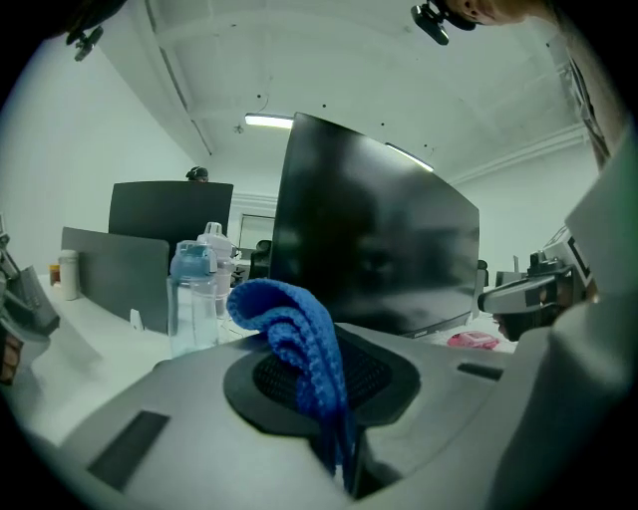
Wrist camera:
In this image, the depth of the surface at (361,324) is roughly 0.23 m.
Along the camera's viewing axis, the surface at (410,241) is 0.25 m out.
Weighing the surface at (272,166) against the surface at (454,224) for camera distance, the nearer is the surface at (454,224).
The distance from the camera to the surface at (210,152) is 2.65 m.
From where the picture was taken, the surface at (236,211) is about 3.10 m away.
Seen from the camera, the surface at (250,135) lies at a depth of 2.43 m.
